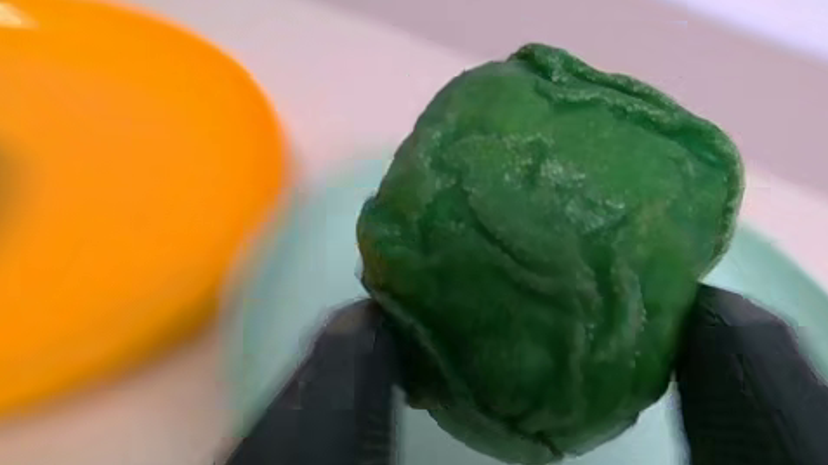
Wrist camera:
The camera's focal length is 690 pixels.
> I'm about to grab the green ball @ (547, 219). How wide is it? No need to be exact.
About 4 centimetres
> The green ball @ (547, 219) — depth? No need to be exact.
About 8 centimetres
